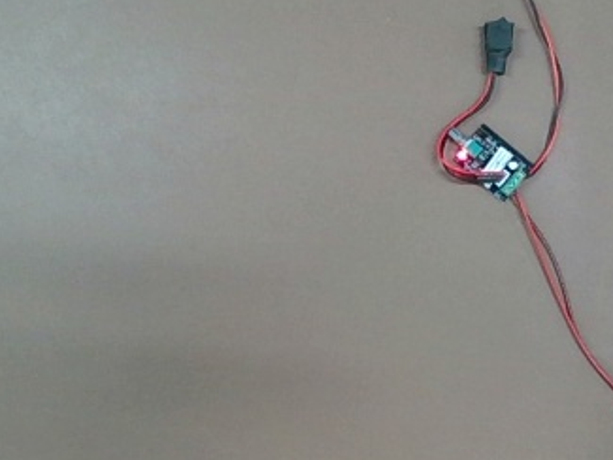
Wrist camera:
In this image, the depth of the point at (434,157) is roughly 53.9 cm.
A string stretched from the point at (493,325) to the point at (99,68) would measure 35.1 cm.
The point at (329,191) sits 55.4 cm from the camera.
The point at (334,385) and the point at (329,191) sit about 14.8 cm from each other.
